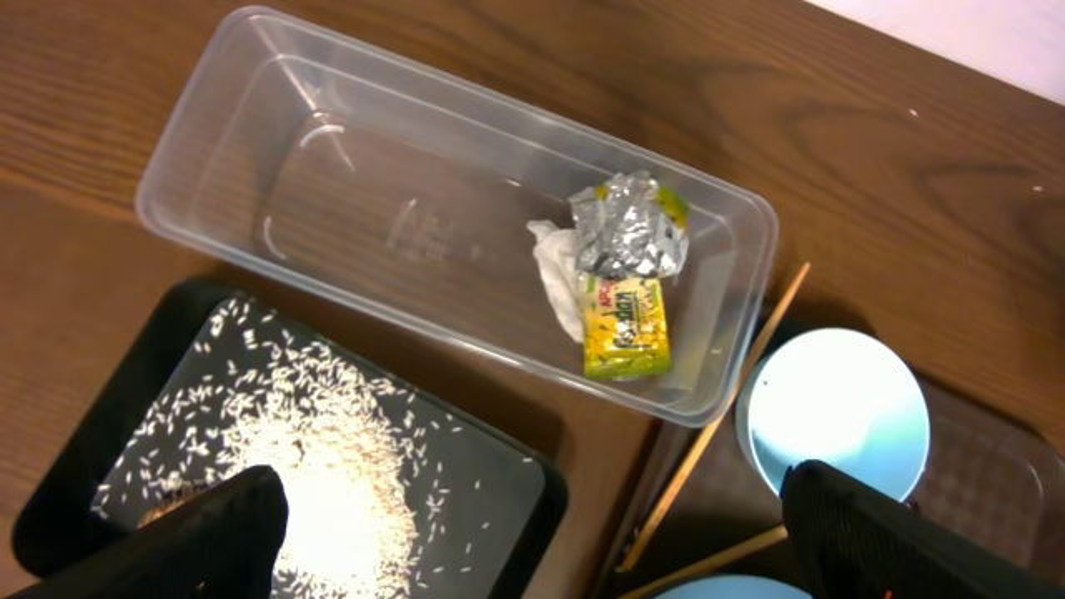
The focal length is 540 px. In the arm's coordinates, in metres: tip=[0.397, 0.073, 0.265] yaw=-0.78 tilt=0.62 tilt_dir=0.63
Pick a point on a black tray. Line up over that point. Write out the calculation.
Black tray: at (60, 531)
Going straight down, the gripper lands at: (489, 411)
Gap right in the image ≈ -0.254 m
Gap up in the image ≈ -0.071 m
Image right, in the arm's axes = (cos(yaw), sin(yaw)) = (cos(-0.78), sin(-0.78)) = (0.711, -0.703)
Image up, in the arm's axes = (-sin(yaw), cos(yaw)) = (0.703, 0.711)
Move = gap right * image right + gap up * image up = -0.254 * (0.711, -0.703) + (-0.071) * (0.703, 0.711) = (-0.231, 0.128) m
Goal = tip + move = (0.397, 0.073) + (-0.231, 0.128) = (0.166, 0.201) m
Length of the move = sqrt((-0.231)^2 + 0.128^2) = 0.264 m
Lined up to begin with (within 0.02 m)? 0.264 >= 0.02, so no
